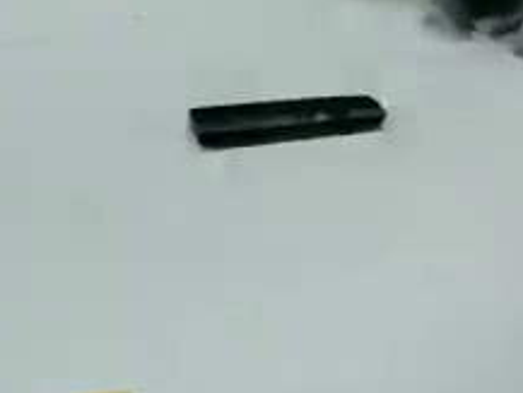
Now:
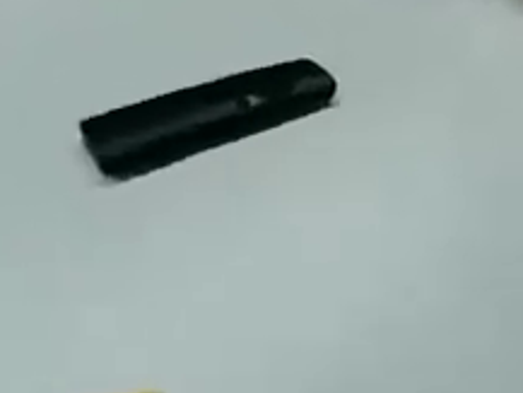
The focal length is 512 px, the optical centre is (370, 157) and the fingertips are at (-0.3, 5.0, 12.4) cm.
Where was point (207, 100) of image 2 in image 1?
[287, 111]
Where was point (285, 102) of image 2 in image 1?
[345, 121]
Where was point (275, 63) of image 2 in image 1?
[342, 96]
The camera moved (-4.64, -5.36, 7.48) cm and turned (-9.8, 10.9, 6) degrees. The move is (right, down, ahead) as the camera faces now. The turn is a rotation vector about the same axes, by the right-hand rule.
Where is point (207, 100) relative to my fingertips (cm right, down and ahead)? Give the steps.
Match in image 1: (287, 111)
Lens distortion: small
With the camera's turn undone = (287, 111) rotated by (9.8, -10.9, -6) degrees = (169, 31)
Parallax in y = 31 − 100 = -69 px
Pixels from centre = 31 − 157 = -126 px
Depth = (focal length × move down − pixels from centre × move ahead) ÷ parallax = (512 × (-5.36) − (-126) × 7.48) ÷ (-69) = (-2744.32 − (-942.48)) ÷ (-69) = -1801.84 ÷ (-69) = 26.1 cm
Right of the camera ≈ -8.7 cm
Down from the camera ≈ -3.0 cm
From the fingertips = (right, down, depth) − fingertips = (-8.7, -3.0, 26.1) − (-0.3, 5.0, 12.4) = (-8.4, -8.0, 13.7) cm
Between the fingers? no
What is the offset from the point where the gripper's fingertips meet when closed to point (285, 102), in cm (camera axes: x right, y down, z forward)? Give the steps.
Match in image 1: (345, 121)
Lens distortion: small
With the camera's turn undone = (345, 121) rotated by (9.8, -10.9, -6) degrees = (234, 37)
Parallax in y = 37 − 102 = -65 px
Pixels from centre = 37 − 157 = -120 px
Depth = (focal length × move down − pixels from centre × move ahead) ÷ parallax = (512 × (-5.36) − (-120) × 7.48) ÷ (-65) = (-2744.32 − (-897.6)) ÷ (-65) = -1846.72 ÷ (-65) = 28.4 cm
Right of the camera = (x − centre x) × depth ÷ focal length = (285 − 370) × 28.4 ÷ 512 = -4.7 cm
Down from the camera = (y − centre y) × depth ÷ focal length = (102 − 157) × 28.4 ÷ 512 = -3.1 cm
From the fingertips = (right, down, depth) − fingertips = (-4.7, -3.1, 28.4) − (-0.3, 5.0, 12.4) = (-4.4, -8.1, 16.0) cm
Between the fingers? no
